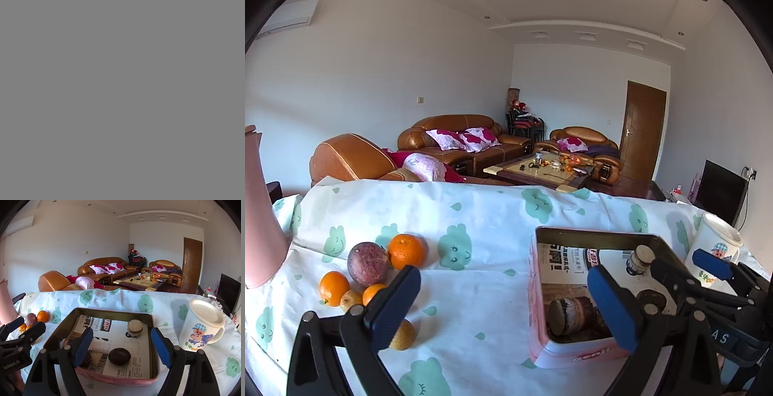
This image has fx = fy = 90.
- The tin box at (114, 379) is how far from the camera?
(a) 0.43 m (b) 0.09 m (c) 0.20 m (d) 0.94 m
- b
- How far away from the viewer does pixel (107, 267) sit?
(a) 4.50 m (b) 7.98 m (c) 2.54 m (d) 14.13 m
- c
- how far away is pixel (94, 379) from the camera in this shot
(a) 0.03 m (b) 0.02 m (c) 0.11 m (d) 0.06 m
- c
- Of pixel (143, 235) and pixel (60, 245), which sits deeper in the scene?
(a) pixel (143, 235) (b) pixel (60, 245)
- a
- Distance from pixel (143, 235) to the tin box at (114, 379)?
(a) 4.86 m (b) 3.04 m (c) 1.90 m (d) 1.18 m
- a
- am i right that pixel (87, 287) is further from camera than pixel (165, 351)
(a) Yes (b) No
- a
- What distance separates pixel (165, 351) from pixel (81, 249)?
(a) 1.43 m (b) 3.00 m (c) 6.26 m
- b
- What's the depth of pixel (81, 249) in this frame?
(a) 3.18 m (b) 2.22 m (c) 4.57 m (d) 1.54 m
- b
